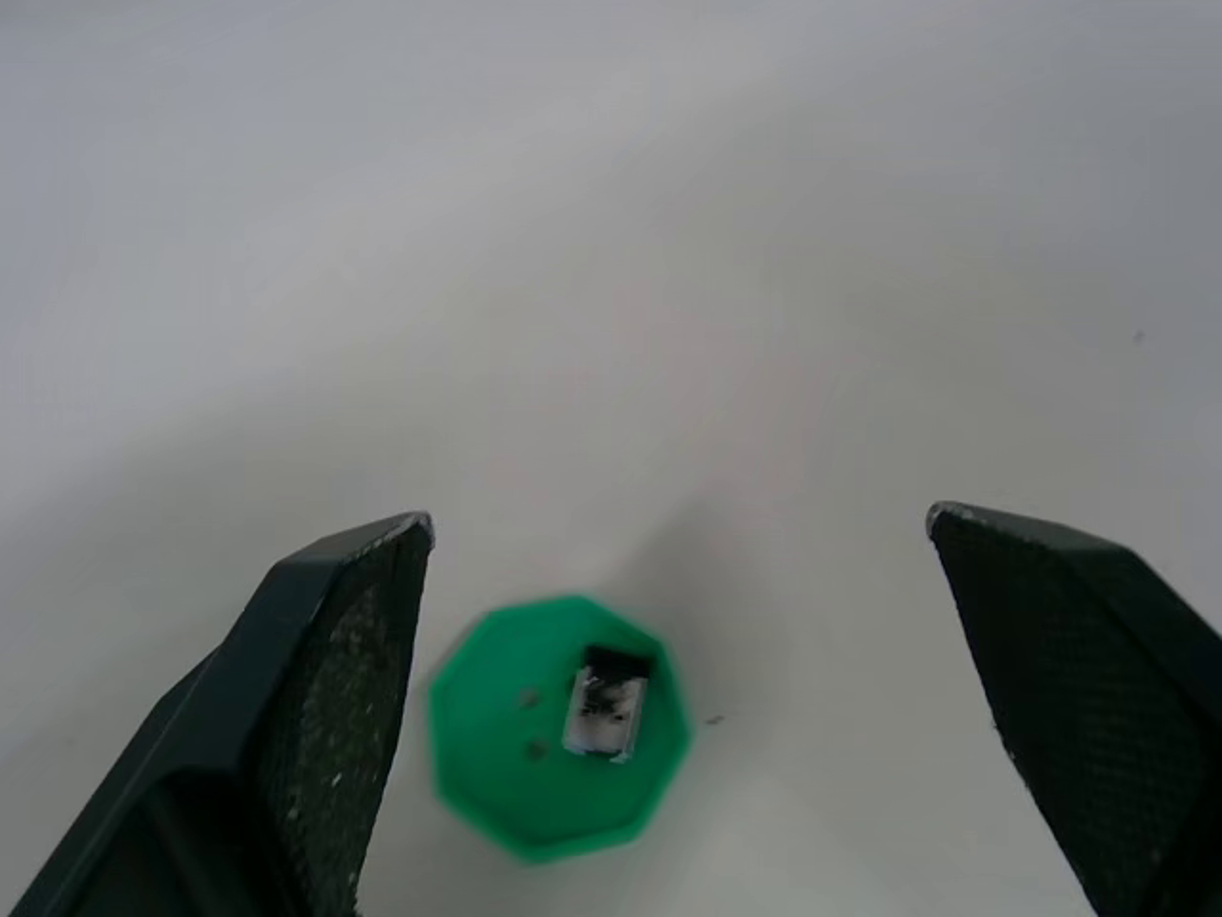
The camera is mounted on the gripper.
(1) Determine the physical width of the small receiver at [606, 702]. Use millimeters. Digits only.
Solution: 13
(2) How big is the small receiver at [606, 702] along its longest side, in millimeters? Digits only.
Solution: 20
